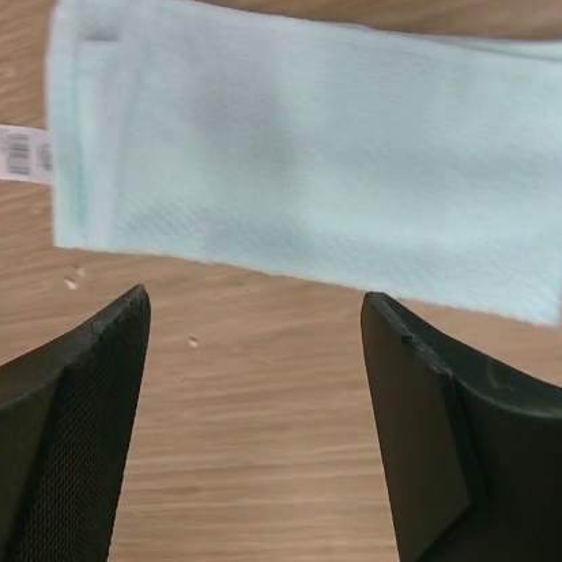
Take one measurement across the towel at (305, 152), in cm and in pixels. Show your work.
Physical size ≈ 11.8 cm
Endpoints: (286, 275), (326, 24)
Size in pixels = √((326 - 286)² + (275 - 24)²) = 254 px
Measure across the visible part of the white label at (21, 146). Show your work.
Physical size ≈ 2.9 cm
Endpoints: (21, 127), (21, 180)
Size in pixels = 180 - 127 = 53 px
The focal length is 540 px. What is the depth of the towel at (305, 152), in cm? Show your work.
Depth = focal length × physical size / size in pixels = 540 × 11.8 / 254 = 25.1 cm
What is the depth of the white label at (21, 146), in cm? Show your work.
Depth = focal length × physical size / size in pixels = 540 × 2.9 / 53 = 29.5 cm
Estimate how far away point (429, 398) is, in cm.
9.2
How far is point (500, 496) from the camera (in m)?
0.07
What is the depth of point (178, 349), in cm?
30.4
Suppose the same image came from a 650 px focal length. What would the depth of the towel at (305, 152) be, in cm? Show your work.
Depth = focal length × physical size / size in pixels = 650 × 11.8 / 254 = 30.2 cm
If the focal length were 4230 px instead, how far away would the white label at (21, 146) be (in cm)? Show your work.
Depth = focal length × physical size / size in pixels = 4230 × 2.9 / 53 = 231.5 cm
